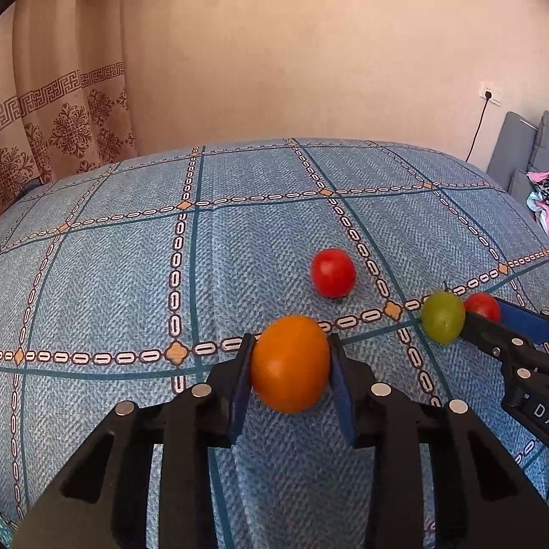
If the camera wanted to lean toward the green tomato at <443, 311>, which way would it lean, left or right? right
If the blue patterned cloth at <126, 277> were slid sideways to the farther side edge of the photo, which edge would it reach, left or right? right
In this photo, which edge of the orange fruit at <290, 355> faces toward the green tomato at <443, 311>: right or left? right
